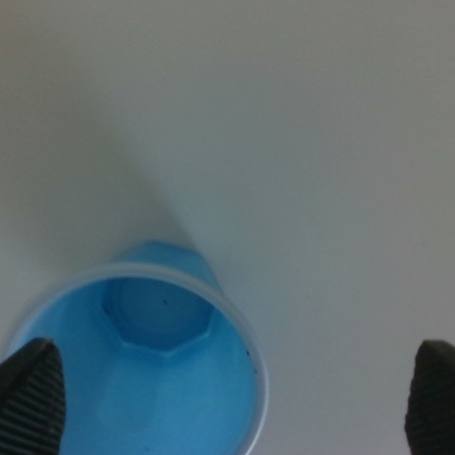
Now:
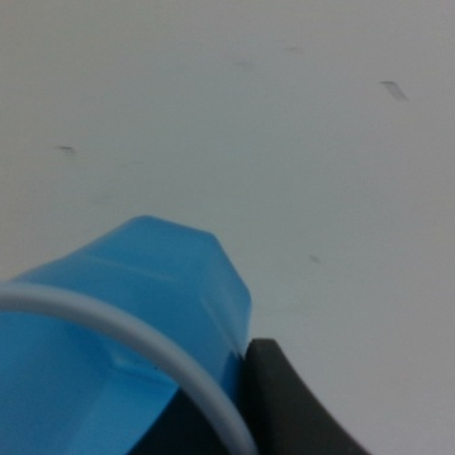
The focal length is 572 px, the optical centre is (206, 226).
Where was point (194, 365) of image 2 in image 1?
on the gripper
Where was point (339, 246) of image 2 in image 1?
out of view
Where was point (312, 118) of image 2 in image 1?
out of view
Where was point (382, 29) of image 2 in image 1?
out of view
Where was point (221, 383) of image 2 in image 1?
on the gripper
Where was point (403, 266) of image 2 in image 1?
out of view
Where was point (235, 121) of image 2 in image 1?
out of view
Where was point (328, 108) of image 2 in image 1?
out of view
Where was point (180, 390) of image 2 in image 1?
on the gripper
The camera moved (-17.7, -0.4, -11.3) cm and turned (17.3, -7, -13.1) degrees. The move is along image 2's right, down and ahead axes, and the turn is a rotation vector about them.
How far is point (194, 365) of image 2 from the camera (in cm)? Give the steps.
Same point in image 1: it moves with the camera, so can't triangulate
Estimated depth ≈ 10.2 cm
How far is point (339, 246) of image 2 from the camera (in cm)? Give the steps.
Same point in image 1: out of view, so can't triangulate
Estimated depth ≈ 34.5 cm
